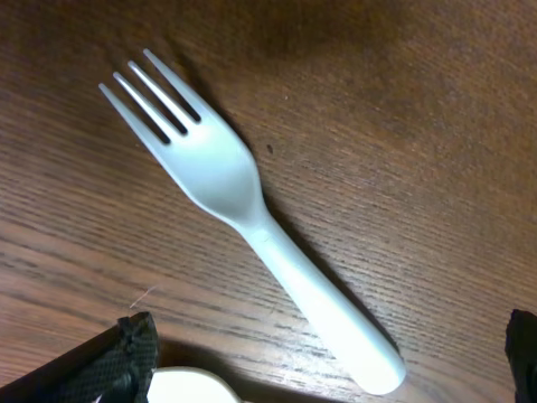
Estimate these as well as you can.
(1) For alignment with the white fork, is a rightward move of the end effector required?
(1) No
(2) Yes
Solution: 1
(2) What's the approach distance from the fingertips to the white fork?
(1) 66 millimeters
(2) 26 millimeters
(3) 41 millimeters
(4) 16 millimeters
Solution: 3
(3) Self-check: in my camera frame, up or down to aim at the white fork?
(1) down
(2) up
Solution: 2
